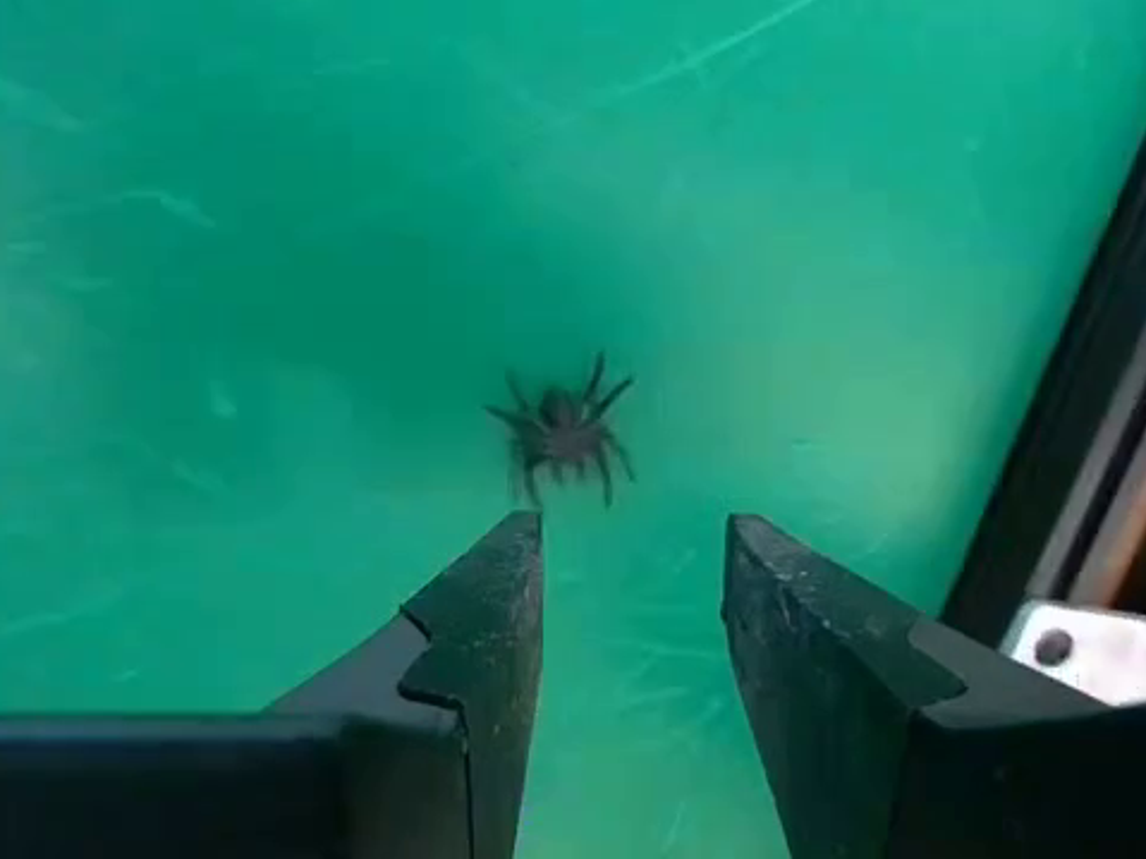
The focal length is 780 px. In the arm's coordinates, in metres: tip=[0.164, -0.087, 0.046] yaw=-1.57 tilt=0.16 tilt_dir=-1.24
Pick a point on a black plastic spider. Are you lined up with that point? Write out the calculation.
Black plastic spider: at (563, 439)
Where the gripper would land: (585, 430)
Gap right in the image ≈ -0.005 m
Gap up in the image ≈ -0.002 m
Image right, in the arm's axes = (cos(yaw), sin(yaw)) = (cos(-1.57), sin(-1.57)) = (0.001, -1.000)
Image up, in the arm's axes = (-sin(yaw), cos(yaw)) = (1.000, 0.001)
Move = gap right · image right + gap up · image up = -0.005 · (0.001, -1.000) + (-0.002) · (1.000, 0.001) = (-0.002, 0.005) m
New position = tip + move = (0.164, -0.087) + (-0.002, 0.005) = (0.162, -0.082) m
Distance to move = √((-0.002)² + 0.005²) = 0.005 m
Lined up (within 0.02 m)? 0.005 < 0.02, so yes
